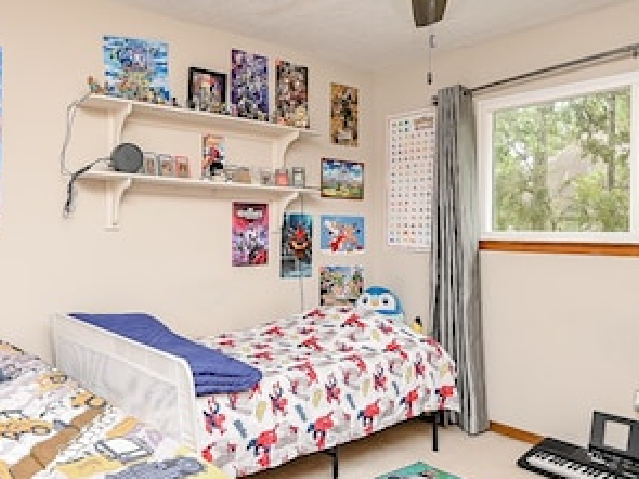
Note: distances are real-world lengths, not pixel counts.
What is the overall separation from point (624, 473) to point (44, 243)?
9.62 ft

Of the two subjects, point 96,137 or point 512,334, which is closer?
point 96,137

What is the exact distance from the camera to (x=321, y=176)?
150 inches

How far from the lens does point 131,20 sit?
9.43 ft

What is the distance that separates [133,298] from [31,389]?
3.35 ft

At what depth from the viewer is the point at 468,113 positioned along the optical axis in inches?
138

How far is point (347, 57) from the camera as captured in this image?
3764mm

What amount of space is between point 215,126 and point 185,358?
5.14ft

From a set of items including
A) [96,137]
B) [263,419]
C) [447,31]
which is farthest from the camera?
[447,31]

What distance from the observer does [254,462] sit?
227 centimetres

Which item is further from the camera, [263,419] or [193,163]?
[193,163]

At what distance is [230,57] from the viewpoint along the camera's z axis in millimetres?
3283

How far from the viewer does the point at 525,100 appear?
335cm

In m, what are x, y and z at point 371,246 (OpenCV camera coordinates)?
(0.35, 0.04, 4.09)

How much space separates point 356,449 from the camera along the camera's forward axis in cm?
314

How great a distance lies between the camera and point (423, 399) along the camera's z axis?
10.00 ft

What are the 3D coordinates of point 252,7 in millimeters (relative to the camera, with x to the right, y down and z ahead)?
(-357, -1194, 2901)

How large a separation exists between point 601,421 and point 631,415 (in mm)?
143

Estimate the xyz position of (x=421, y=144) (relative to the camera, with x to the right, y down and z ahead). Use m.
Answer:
(0.65, -0.63, 3.81)

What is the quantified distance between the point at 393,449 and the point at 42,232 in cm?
215

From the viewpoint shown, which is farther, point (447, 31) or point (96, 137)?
point (447, 31)

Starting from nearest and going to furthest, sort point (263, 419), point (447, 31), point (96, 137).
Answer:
1. point (263, 419)
2. point (96, 137)
3. point (447, 31)

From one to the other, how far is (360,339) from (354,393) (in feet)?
1.31
